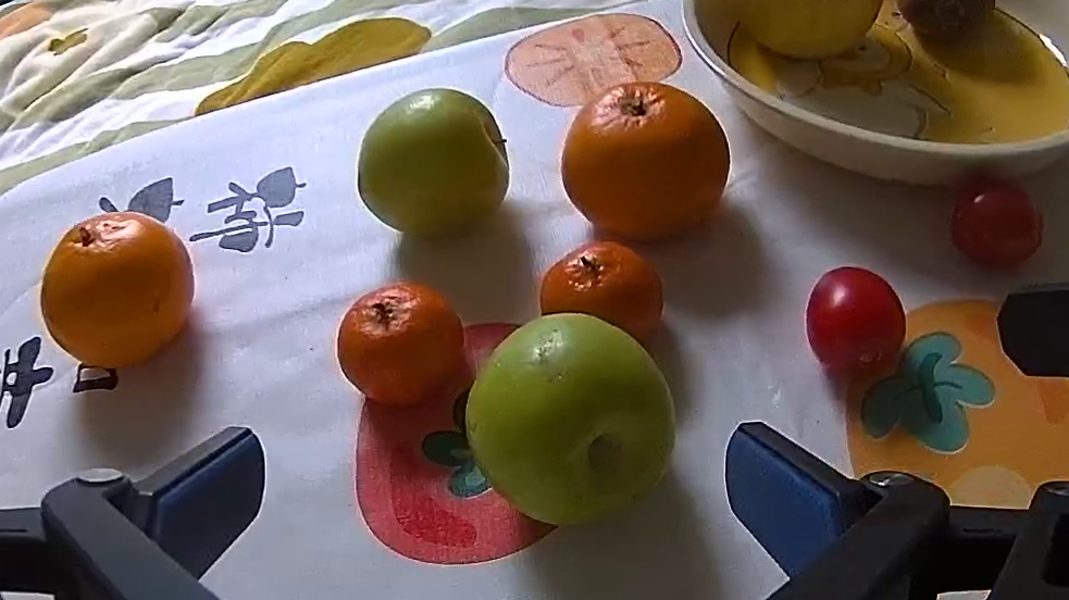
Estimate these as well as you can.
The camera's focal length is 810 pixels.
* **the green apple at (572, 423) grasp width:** 4.9 centimetres
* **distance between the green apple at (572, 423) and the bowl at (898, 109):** 20.9 centimetres
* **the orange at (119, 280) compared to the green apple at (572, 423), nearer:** the green apple
